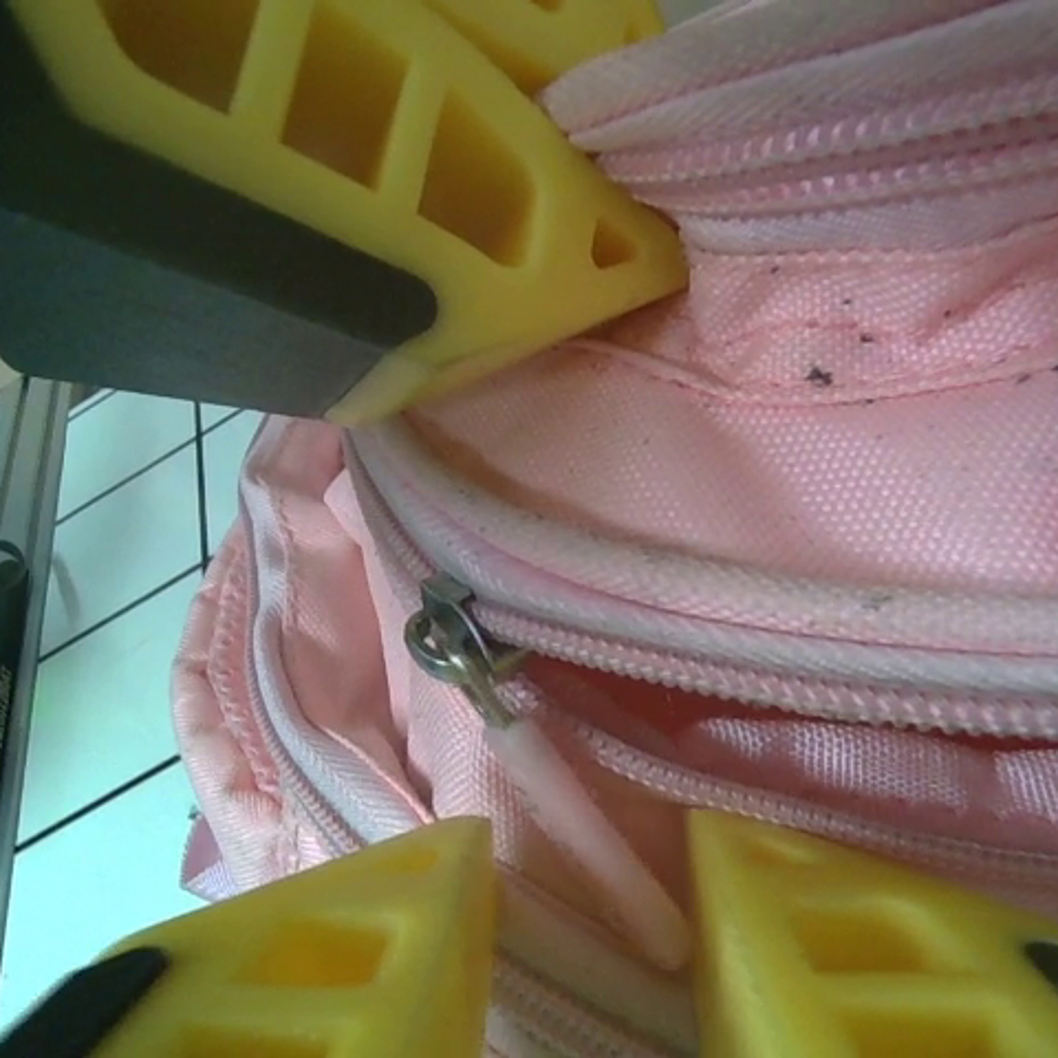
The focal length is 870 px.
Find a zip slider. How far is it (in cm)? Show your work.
Position in the image: (446, 640)
Edge pixels: (422, 592), (690, 950)
Apparent span = sqrt((690 - 422)^2 + (950 - 592)^2) = 447 px
Physical span ≈ 4.3 cm
Distance = focal length * physical span / apparent span = 870 * 4.3 / 447 = 8.4 cm
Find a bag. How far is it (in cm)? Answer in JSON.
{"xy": [783, 549], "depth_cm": 7.2}
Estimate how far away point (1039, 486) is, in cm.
6.3
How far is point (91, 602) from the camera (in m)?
0.427
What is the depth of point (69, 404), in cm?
56.5
